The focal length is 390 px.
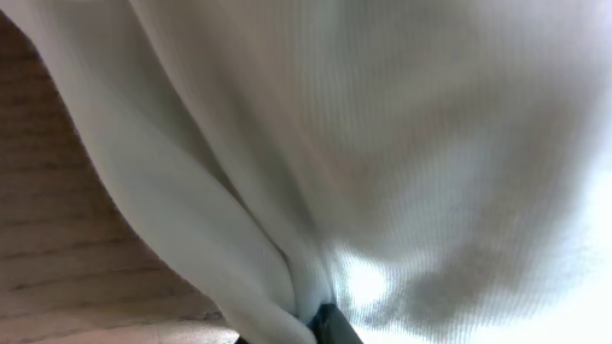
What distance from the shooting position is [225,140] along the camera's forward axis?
77 millimetres

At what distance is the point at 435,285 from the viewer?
0.100 m

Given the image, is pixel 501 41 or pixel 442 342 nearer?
pixel 501 41

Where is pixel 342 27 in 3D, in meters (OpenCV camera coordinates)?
(0.007, -0.027, 0.073)

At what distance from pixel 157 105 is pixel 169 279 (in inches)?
1.49

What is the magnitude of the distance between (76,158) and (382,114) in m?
0.059

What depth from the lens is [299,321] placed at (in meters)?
0.090

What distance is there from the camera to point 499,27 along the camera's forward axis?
7.9 cm

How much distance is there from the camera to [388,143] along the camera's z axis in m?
0.083

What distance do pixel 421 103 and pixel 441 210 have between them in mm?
27

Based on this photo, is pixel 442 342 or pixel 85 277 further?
pixel 442 342

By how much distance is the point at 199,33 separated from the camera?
2.67 inches

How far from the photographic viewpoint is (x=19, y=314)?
3.09 inches

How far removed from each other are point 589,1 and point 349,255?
0.235 ft

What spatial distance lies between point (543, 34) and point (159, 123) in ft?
0.258

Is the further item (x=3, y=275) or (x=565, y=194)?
(x=565, y=194)

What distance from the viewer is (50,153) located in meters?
0.069

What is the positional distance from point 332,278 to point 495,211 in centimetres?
4.3

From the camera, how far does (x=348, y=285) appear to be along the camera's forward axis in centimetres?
9.4

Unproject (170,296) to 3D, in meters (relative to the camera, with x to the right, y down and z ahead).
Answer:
(-0.030, 0.028, 0.086)

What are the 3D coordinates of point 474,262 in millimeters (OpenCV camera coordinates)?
(43, 23, 100)
